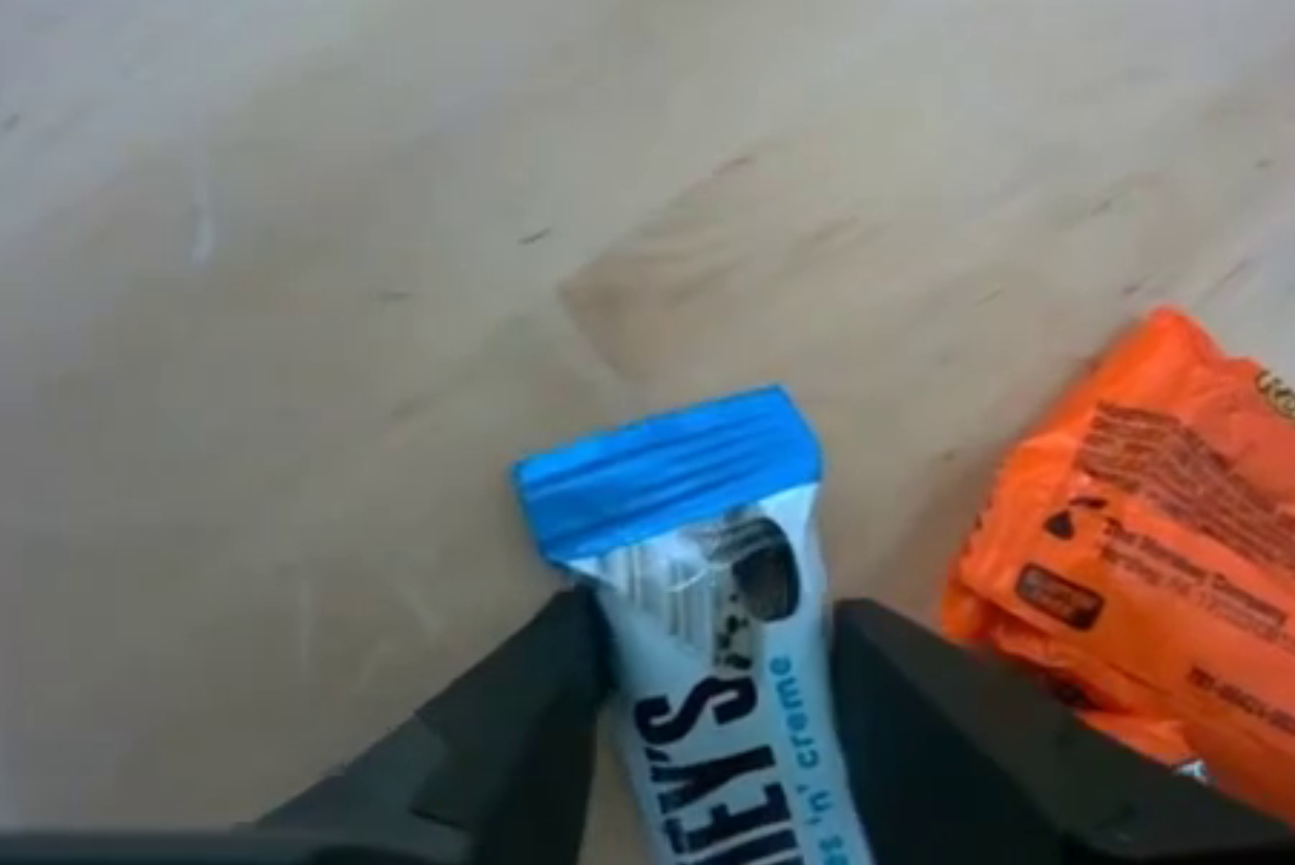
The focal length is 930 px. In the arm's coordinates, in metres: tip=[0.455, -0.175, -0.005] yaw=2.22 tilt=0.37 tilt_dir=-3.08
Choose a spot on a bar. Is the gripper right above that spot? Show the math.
Bar: at (702, 668)
Going straight down, the gripper lands at: (714, 636)
Error right in the picture ~ -0.005 m
Error up in the picture ~ -0.001 m
Picture right, in the arm's axes = (cos(yaw), sin(yaw)) = (cos(2.22), sin(2.22)) = (-0.605, 0.797)
Picture up, in the arm's axes = (-sin(yaw), cos(yaw)) = (-0.797, -0.605)
Move = error right * picture right + error up * picture up = -0.005 * (-0.605, 0.797) + (-0.001) * (-0.797, -0.605) = (0.004, -0.003) m
Target = tip + move = (0.455, -0.175) + (0.004, -0.003) = (0.459, -0.178) m
Distance to move = sqrt(0.004**2 + (-0.003)**2) = 0.005 m
Lined up (within 0.02 m)? 0.005 < 0.02, so yes
